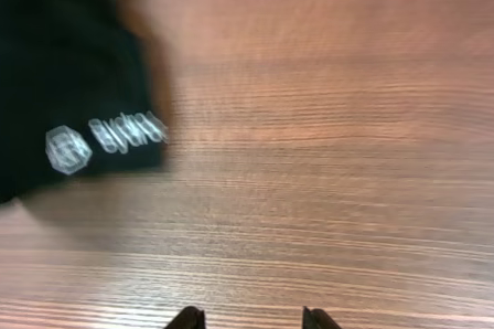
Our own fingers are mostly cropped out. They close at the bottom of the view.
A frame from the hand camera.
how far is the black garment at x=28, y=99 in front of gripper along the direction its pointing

about 202 millimeters

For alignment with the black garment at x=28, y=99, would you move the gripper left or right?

left

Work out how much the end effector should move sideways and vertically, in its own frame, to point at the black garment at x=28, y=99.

173 millimeters to the left, 23 millimeters up

